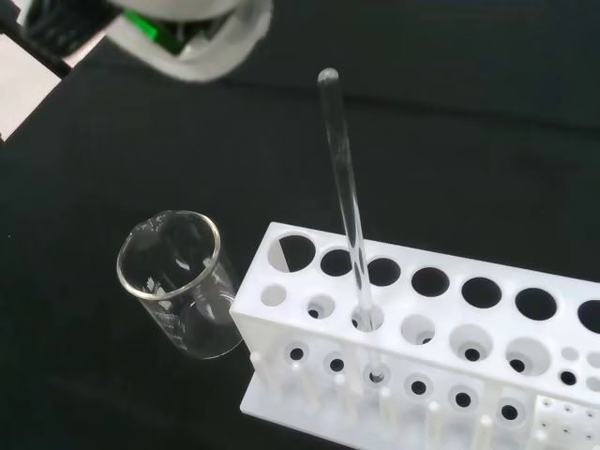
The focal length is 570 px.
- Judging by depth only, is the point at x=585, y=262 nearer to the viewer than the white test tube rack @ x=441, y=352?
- No.
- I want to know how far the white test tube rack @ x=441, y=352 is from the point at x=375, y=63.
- 15.3in.
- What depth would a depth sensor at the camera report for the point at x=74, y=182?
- 22.3in.
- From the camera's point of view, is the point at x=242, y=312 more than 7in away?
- Yes.
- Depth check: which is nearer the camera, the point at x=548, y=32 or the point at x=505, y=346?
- The point at x=505, y=346.
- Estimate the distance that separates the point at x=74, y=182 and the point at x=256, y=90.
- 8.2in.
